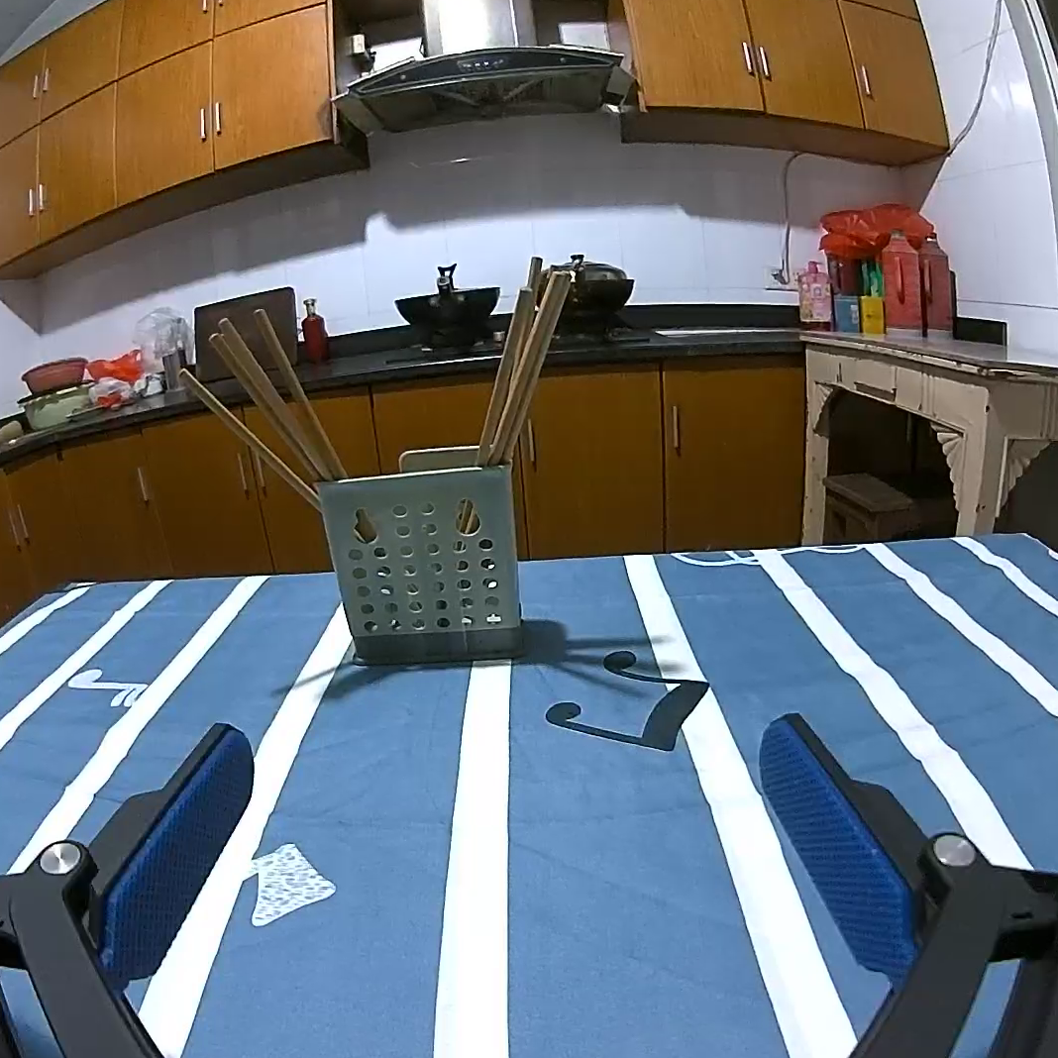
- sensor-to-wooden chopstick @ (237, 355) distance (inches): 13
- sensor-to-perforated basket @ (423, 538) distance (inches): 16
- sensor-to-wooden stick @ (319, 440) distance (inches): 15
- the perforated basket @ (423, 538) width (real) (inches): 5
- the wooden stick @ (319, 440) / the perforated basket @ (423, 538) distance (inches): 4
